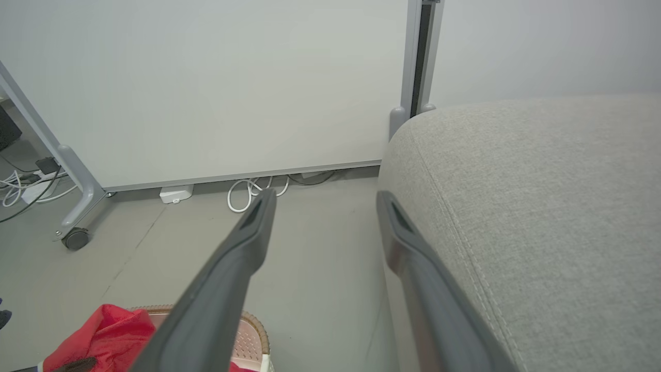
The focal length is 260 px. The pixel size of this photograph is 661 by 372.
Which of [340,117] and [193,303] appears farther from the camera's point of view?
[340,117]

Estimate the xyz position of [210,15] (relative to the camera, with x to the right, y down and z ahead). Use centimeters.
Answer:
(-24.7, -35.0, 51.2)

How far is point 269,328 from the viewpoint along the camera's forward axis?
1.590ft

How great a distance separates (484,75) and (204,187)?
89.4 centimetres

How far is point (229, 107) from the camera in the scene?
2.091 feet

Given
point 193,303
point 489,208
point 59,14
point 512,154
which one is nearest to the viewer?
point 193,303

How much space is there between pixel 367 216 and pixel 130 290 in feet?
1.985

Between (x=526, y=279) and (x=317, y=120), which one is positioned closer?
(x=526, y=279)

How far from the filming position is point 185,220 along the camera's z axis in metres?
0.744

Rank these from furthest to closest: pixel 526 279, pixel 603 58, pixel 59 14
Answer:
1. pixel 603 58
2. pixel 59 14
3. pixel 526 279

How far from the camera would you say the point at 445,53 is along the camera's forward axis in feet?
1.892

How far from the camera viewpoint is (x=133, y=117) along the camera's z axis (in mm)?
641

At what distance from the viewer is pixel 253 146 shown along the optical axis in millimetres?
712

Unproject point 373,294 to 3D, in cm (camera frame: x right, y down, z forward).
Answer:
(9.3, 22.9, 52.0)

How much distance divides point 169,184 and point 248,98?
1.321 ft

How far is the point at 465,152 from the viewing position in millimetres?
279

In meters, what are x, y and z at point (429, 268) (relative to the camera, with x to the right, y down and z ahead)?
(0.027, 0.023, 0.067)

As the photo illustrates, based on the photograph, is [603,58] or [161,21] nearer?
[161,21]

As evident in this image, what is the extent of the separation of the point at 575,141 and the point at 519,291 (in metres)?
0.197

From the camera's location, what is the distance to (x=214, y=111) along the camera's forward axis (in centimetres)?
64.3

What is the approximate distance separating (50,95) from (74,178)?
26.1cm

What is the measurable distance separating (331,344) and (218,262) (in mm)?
469

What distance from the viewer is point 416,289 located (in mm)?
65
